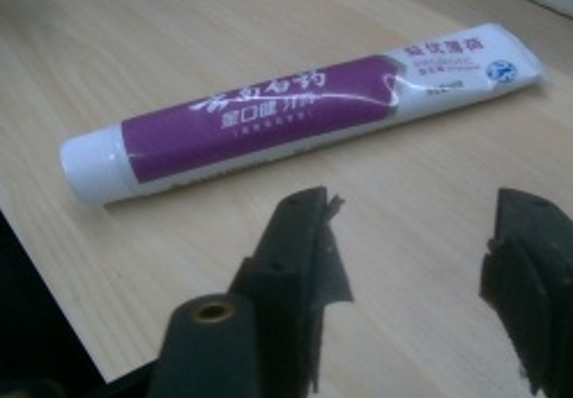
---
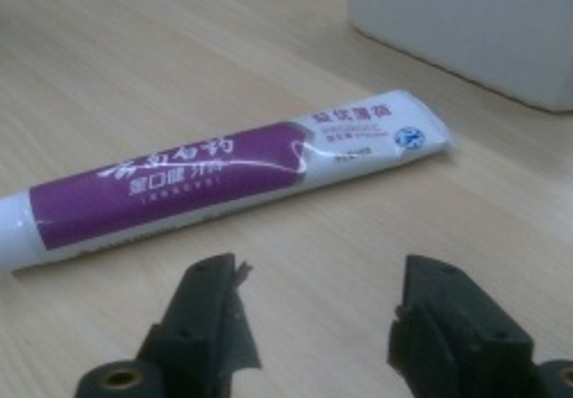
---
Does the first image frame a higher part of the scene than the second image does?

No

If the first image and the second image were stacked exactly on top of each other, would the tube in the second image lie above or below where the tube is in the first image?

Below

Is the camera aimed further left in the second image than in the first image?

No

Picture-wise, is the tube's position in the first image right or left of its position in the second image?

Right

